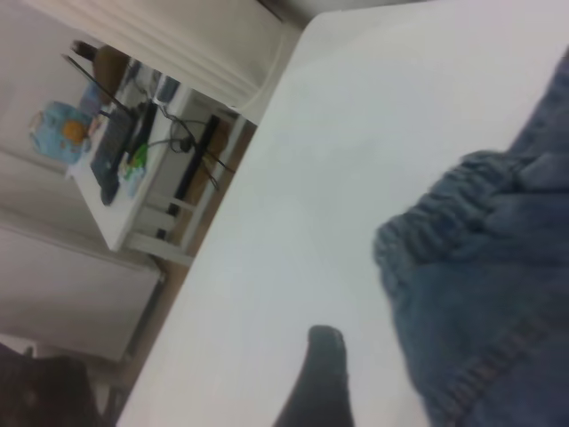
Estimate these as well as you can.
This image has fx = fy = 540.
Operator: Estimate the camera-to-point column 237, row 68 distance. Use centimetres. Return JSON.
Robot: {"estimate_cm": 73.4}
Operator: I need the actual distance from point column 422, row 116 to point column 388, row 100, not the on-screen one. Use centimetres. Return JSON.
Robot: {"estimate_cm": 5.2}
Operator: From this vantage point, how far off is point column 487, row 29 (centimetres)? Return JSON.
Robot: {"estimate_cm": 37.8}
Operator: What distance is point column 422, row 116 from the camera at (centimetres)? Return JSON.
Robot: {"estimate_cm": 40.4}
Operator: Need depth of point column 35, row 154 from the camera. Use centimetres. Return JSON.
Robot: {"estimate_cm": 295.2}
